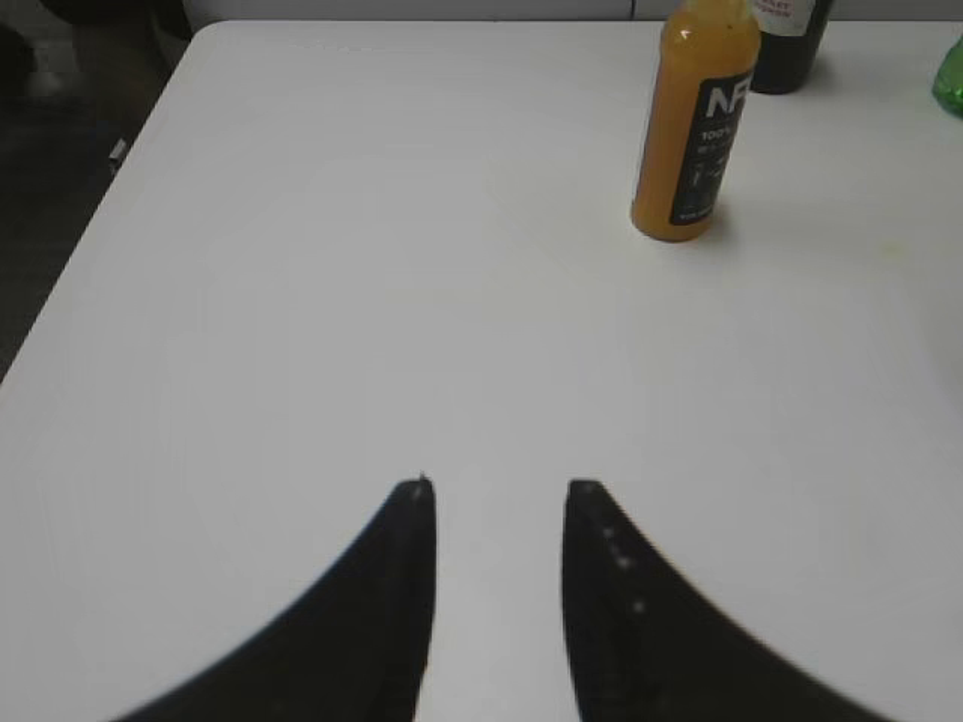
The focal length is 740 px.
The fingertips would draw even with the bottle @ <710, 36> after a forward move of 10 inches.
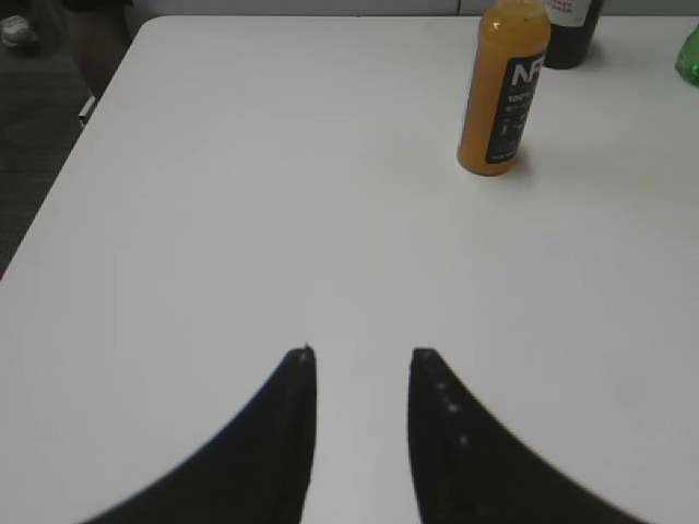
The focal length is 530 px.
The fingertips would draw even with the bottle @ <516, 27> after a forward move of 10 inches.
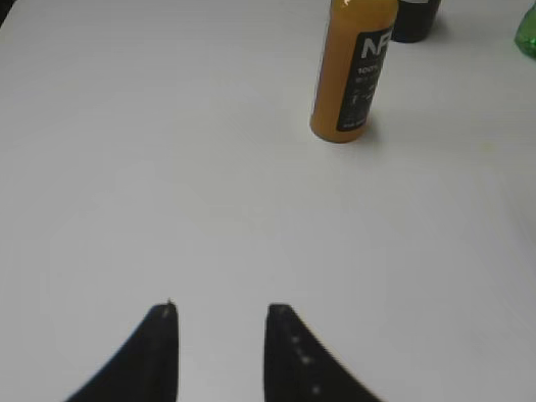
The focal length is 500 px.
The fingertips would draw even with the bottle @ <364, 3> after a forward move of 10 inches.
